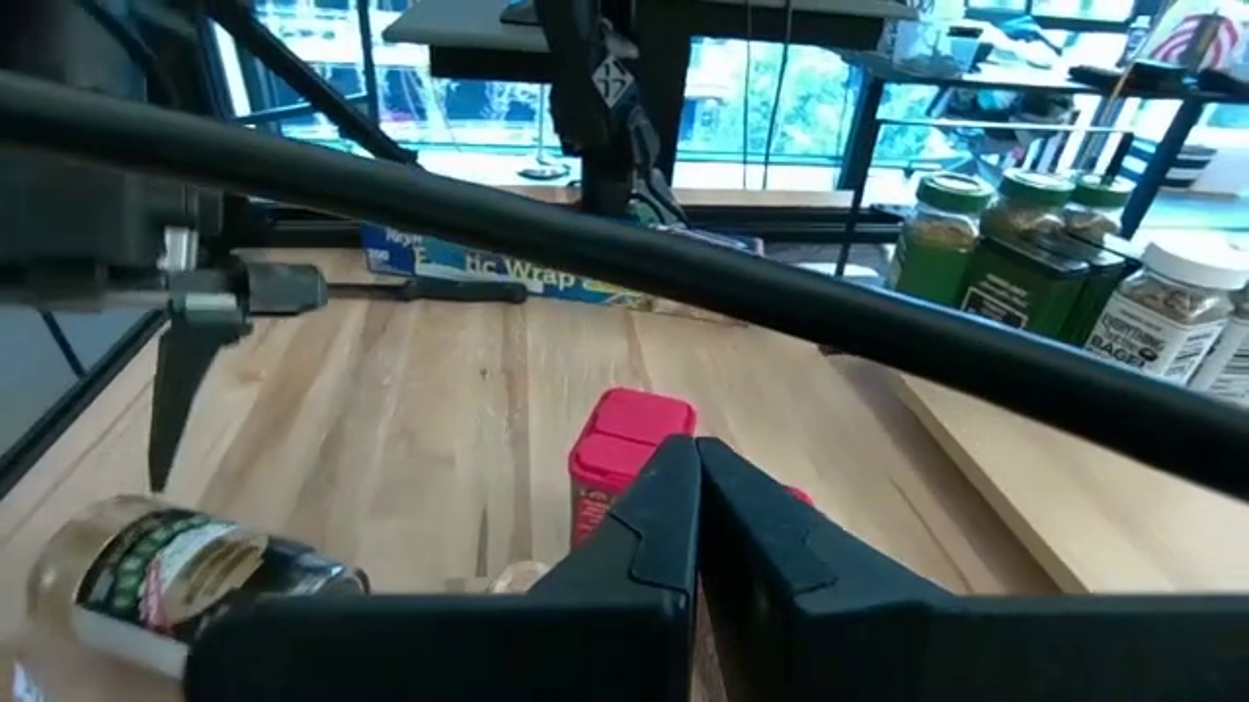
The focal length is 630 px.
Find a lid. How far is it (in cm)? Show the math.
Location: (951, 192)
Opposite edges: (919, 186), (990, 198)
Apparent span = sqrt((990 - 919)^2 + (198 - 186)^2) = 72 px
Real span: about 4.4 cm
Distance from the camera = focal length * real span / apparent span = 630 * 4.4 / 72 = 38.5 cm
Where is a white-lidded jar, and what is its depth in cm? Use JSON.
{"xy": [1160, 324], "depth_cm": 34.0}
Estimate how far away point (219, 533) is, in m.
0.25
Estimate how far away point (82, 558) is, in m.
0.24
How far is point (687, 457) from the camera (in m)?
0.10
